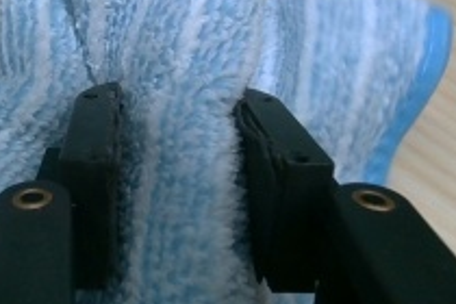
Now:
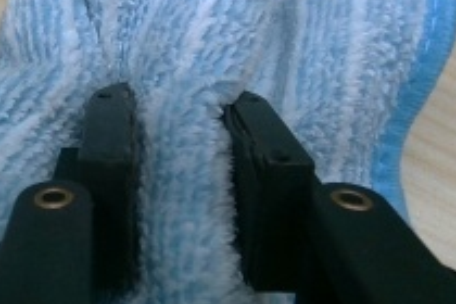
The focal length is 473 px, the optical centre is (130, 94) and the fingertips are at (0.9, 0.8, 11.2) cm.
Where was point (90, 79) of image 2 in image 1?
[227, 88]
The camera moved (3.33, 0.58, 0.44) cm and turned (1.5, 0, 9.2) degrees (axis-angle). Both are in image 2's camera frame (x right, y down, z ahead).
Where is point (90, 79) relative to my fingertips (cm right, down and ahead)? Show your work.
In image 1: (227, 88)
Lens distortion: small
With the camera's turn undone = (227, 88) rotated by (-1.5, 0, -9.2) degrees = (226, 85)
Shift in x = 226 - 90 = 136 px
Pixels from centre = 226 - 130 = 96 px
Depth = (focal length * move right - pixels from centre * move ahead) / shift = (473 * 3.33 - 96 * 0.44) / 136 = (1575.09 - 42.24) / 136 = 1532.85 / 136 = 11.3 cm
Right of the camera = (x - centre x) * depth / focal length = (90 - 130) * 11.3 / 473 = -1.0 cm
Down from the camera = (y - centre y) * depth / focal length = (79 - 94) * 11.3 / 473 = -0.4 cm
From the fingertips = (right, down, depth) - fingertips = (-1.0, -0.4, 11.3) - (0.9, 0.8, 11.2) = (-1.9, -1.2, 0.1) cm
Between the fingers? maybe
